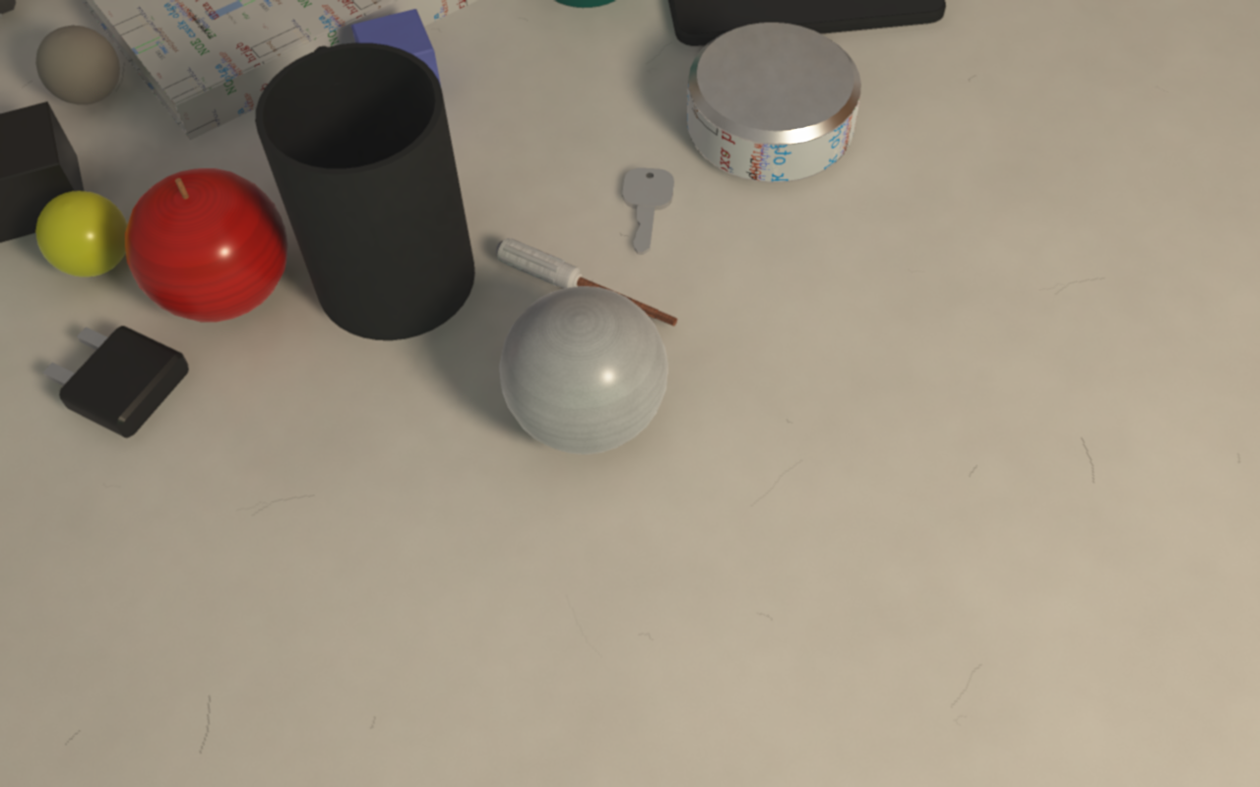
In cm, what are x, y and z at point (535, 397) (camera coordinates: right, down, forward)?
(-3.7, 0.2, 49.0)

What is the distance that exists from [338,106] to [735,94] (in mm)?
190

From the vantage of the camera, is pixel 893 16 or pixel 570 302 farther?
pixel 893 16

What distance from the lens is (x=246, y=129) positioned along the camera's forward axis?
2.123ft

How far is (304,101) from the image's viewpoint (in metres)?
0.529

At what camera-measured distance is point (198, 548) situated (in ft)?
1.686

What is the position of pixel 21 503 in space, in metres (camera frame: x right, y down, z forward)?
(-0.257, 0.046, 0.527)

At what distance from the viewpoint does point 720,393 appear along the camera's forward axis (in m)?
0.552

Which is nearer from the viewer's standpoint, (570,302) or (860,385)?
(570,302)

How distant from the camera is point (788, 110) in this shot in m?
0.599

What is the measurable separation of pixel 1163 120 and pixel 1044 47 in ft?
0.246

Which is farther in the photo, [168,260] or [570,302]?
[168,260]

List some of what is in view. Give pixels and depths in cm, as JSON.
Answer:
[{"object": "charger", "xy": [120, 379], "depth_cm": 54.3}, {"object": "screwdriver", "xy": [558, 272], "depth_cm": 57.7}]

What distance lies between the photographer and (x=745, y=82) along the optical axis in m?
0.610

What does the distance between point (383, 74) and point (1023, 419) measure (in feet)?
1.024

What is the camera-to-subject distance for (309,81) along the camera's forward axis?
0.524 metres

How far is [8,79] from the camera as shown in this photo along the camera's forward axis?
67.1 centimetres

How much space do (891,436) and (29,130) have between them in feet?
1.403
